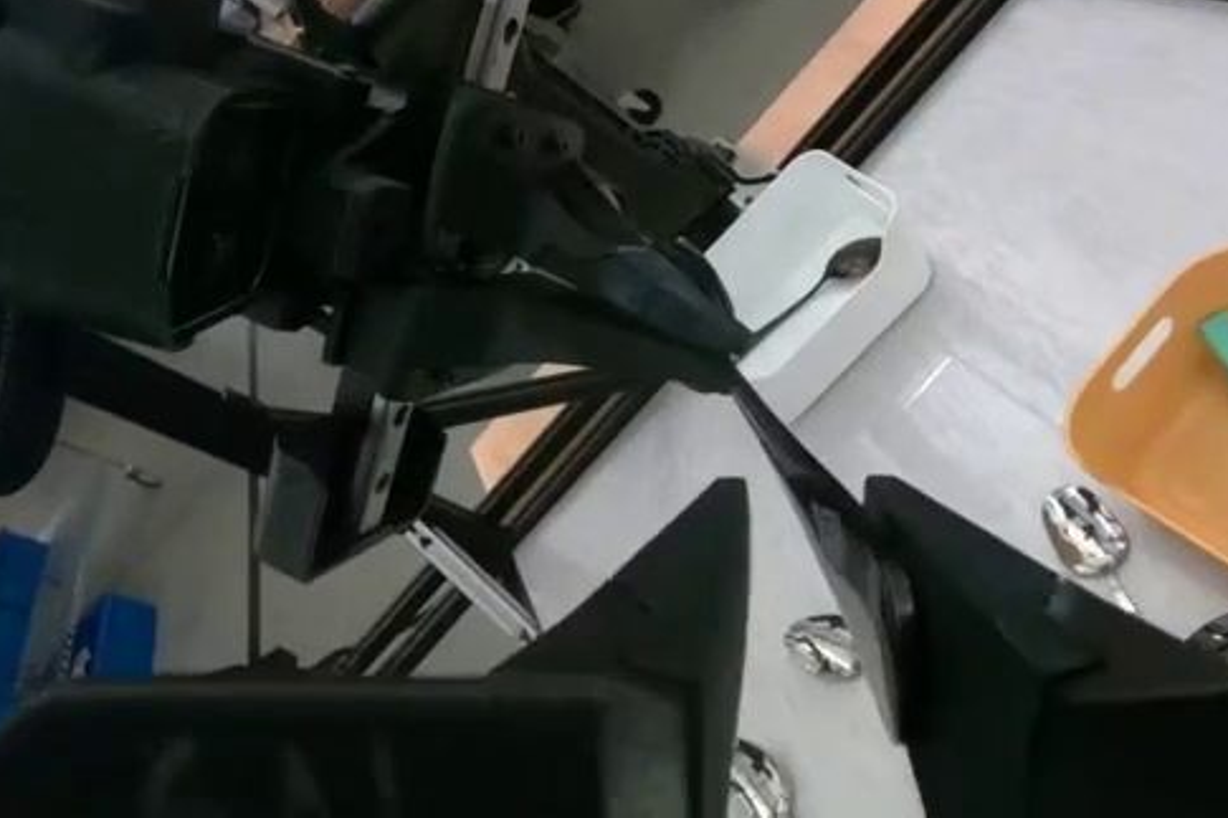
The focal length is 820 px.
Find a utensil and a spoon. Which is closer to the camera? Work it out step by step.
Utensil: at (1087, 535), depth ~ 45.0 cm
Spoon: at (816, 639), depth ~ 53.3 cm
Compare the depths: 45.0 < 53.3
Closer: utensil
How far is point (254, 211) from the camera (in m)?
0.17
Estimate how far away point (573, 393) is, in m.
0.72
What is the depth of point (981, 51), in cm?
72.0
